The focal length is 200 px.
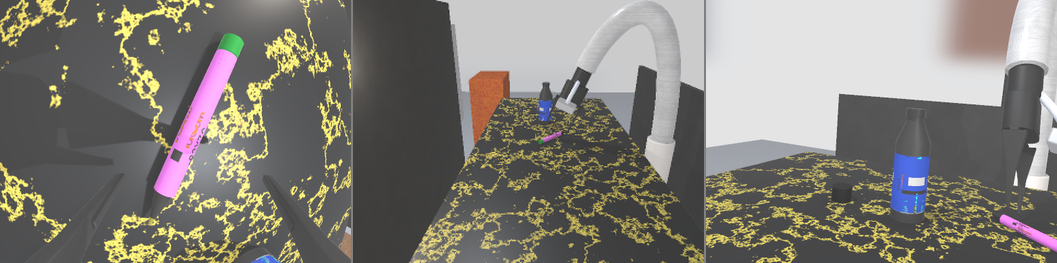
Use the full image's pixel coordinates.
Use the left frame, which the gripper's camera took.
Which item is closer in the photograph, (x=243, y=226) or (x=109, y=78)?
(x=109, y=78)

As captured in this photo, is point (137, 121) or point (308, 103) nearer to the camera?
point (137, 121)

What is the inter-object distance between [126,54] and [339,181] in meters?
0.308

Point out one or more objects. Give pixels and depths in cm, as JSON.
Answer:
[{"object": "marker", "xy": [195, 123], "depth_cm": 11.9}]

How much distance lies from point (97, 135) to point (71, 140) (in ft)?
0.058

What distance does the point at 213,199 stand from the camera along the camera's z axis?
15.0 cm

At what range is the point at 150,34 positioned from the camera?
11.6cm

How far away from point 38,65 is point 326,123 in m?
0.269

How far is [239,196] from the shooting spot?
6.21 inches

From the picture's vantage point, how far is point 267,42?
0.463 feet

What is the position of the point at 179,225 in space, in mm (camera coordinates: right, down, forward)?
(2, 74, 145)

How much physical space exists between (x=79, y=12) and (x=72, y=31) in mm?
13

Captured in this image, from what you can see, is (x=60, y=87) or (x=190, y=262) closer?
(x=60, y=87)

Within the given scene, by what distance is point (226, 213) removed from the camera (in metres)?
0.157

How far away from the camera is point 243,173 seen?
0.506 feet

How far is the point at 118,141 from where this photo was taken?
122 millimetres

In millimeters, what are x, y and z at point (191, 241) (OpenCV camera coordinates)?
(13, 93, 152)

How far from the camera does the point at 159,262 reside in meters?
0.147
